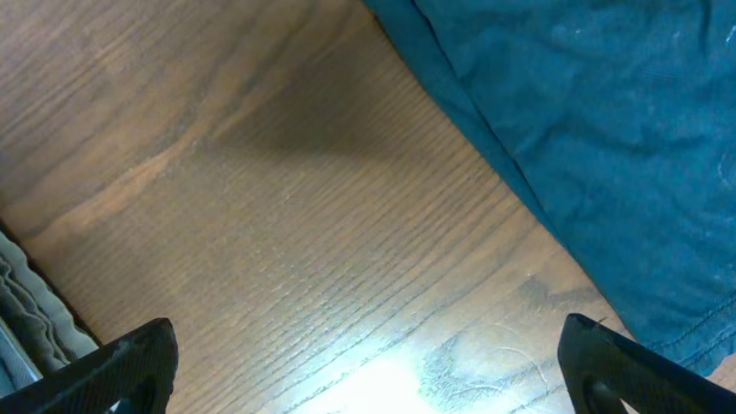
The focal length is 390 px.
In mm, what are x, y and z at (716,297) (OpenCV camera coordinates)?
(202, 53, 226)

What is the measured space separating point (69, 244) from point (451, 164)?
0.778 ft

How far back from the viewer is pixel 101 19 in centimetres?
23.9

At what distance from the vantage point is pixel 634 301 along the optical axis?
226 millimetres

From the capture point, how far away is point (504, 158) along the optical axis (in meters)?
0.23

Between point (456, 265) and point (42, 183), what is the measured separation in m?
0.26

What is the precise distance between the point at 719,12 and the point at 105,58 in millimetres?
370

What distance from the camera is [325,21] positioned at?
237 mm

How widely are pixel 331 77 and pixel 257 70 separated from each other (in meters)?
0.04

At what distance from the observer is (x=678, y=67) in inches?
9.05

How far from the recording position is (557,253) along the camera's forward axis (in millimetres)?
229

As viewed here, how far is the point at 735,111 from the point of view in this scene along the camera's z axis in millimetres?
228

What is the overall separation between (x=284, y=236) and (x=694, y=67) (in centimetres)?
26.2

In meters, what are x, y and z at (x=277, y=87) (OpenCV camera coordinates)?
(-0.055, -0.072, 0.236)

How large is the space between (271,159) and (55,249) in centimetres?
14.3

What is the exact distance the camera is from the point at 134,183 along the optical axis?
235 millimetres

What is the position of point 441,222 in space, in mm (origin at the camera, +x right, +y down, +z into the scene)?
(44, 9, 231)

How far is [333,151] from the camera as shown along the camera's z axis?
234 mm
